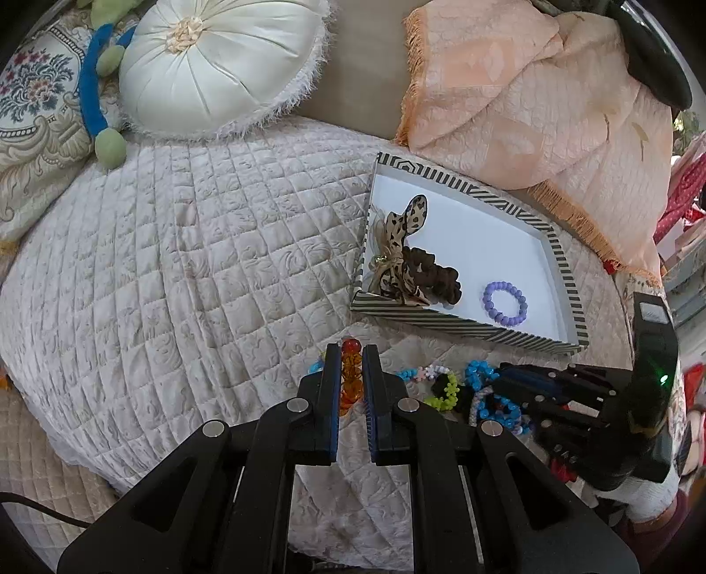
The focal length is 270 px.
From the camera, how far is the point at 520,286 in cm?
31.7

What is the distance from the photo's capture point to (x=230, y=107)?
294mm

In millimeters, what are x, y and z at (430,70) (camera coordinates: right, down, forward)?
(125, -338, 307)

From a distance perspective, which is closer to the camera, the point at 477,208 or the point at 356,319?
the point at 356,319

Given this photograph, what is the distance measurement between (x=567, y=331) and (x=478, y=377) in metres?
0.21

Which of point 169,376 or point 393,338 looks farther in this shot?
point 393,338

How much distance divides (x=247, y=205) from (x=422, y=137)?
0.32 m

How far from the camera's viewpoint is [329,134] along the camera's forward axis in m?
0.42

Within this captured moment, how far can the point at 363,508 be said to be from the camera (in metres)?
0.16

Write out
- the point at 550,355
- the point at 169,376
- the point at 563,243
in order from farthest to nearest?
the point at 563,243
the point at 550,355
the point at 169,376

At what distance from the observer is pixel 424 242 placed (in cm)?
31.0

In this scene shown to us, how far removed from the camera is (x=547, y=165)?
1.166ft

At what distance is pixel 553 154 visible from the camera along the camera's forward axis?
0.34m

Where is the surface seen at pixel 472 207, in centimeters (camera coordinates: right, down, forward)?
(18.8, -12.6, 37.5)

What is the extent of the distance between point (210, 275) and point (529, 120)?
534mm

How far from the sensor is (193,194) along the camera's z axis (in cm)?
27.6

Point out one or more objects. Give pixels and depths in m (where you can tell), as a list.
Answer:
- peach blanket (552,102)
- quilted cover (177,243): 0.238 m
- white round cushion (212,66)
- patterned pillow (31,115)
- amber bead bracelet (351,380)

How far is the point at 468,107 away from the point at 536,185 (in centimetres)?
20.2
